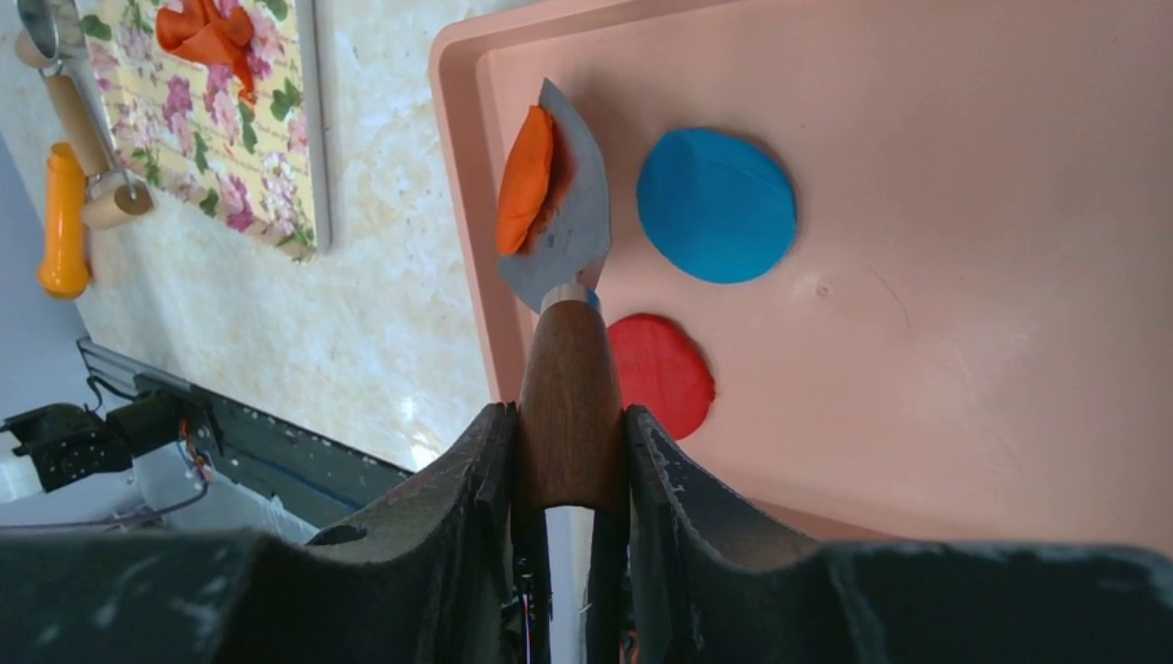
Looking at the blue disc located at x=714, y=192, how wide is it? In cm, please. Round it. 7
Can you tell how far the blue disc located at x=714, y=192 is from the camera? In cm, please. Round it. 23
